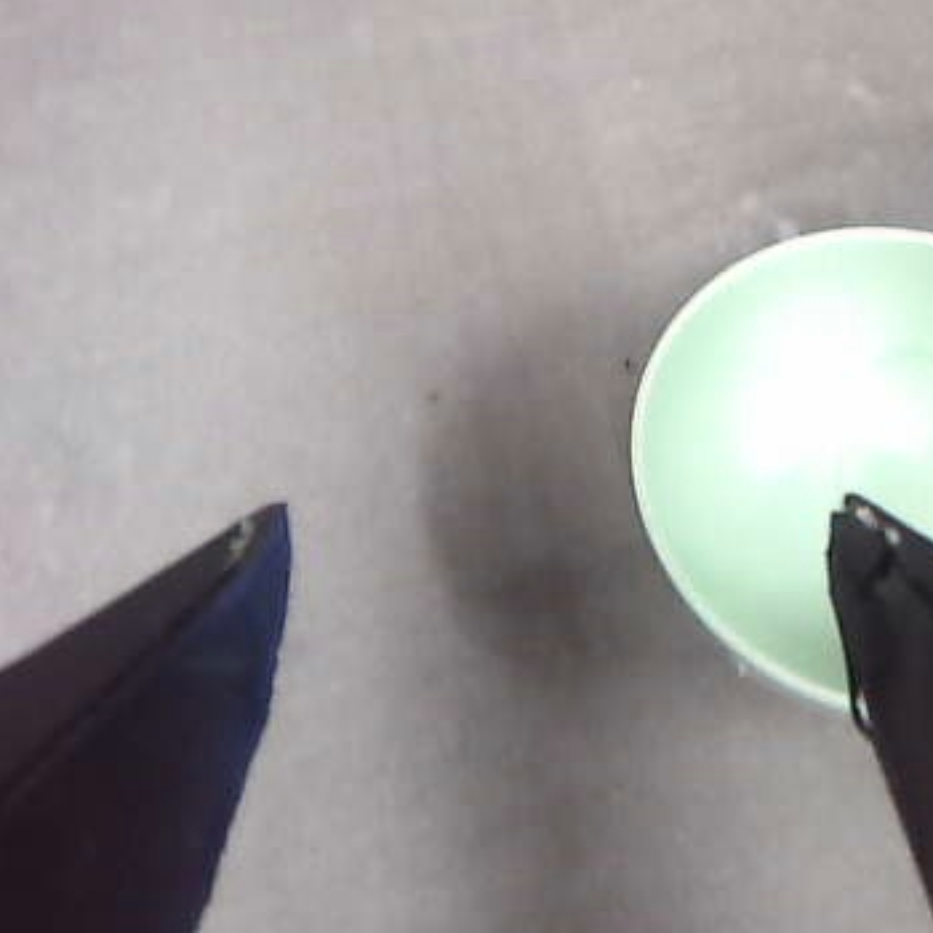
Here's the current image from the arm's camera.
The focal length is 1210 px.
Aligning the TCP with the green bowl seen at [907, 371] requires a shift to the right.
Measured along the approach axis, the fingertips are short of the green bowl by 0.26 m.
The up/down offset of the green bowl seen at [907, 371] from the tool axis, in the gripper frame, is 0.10 m down.
